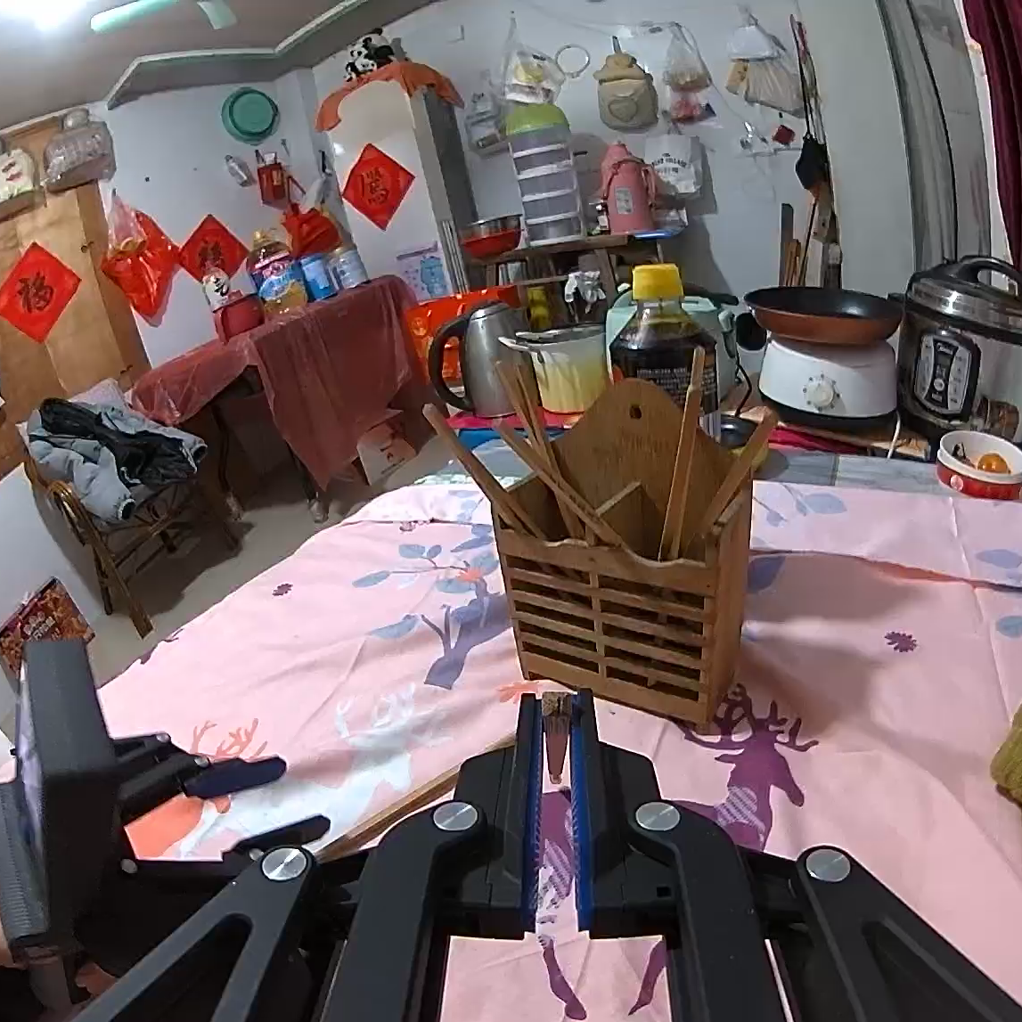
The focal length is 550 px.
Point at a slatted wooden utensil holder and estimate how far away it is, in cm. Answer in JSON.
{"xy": [624, 625], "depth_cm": 32.0}
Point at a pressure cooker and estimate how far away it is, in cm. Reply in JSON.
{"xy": [975, 347], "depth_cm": 54.7}
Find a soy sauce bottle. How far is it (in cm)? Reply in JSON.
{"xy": [658, 343], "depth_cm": 33.1}
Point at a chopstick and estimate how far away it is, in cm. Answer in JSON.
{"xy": [678, 496], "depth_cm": 30.7}
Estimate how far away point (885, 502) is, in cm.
50.1
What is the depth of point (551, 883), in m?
0.246
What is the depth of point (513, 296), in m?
1.858
